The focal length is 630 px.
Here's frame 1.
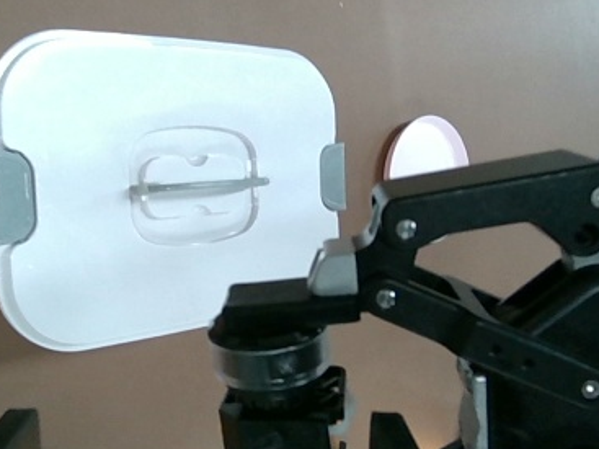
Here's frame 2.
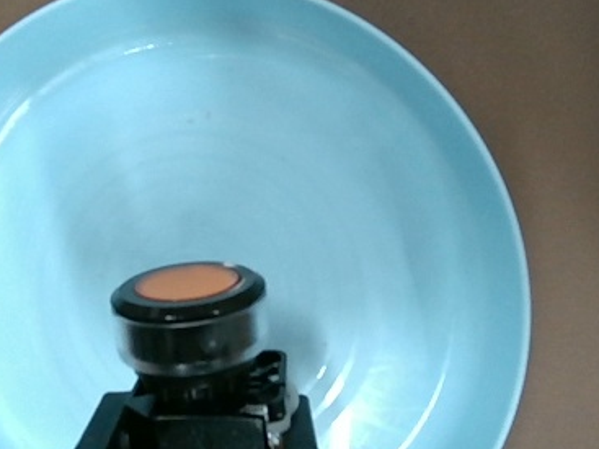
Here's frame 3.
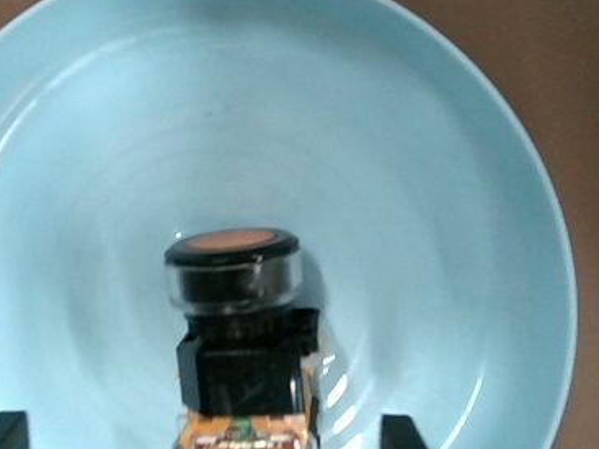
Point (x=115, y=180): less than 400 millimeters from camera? yes
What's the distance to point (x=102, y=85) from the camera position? Approximately 173 millimeters.
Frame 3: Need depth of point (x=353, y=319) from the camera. 178 millimeters, roughly.
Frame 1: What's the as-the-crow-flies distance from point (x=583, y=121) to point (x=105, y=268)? 1068 millimeters or so.
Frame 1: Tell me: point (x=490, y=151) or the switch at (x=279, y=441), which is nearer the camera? I'd say the switch at (x=279, y=441).
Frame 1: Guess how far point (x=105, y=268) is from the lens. It's roughly 471 millimeters from the lens.
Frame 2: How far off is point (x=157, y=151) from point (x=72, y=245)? I'd say 40 millimeters.
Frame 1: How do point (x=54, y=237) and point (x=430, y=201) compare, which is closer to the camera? Looks like point (x=430, y=201).
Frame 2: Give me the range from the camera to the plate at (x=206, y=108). Close to 183 millimeters.
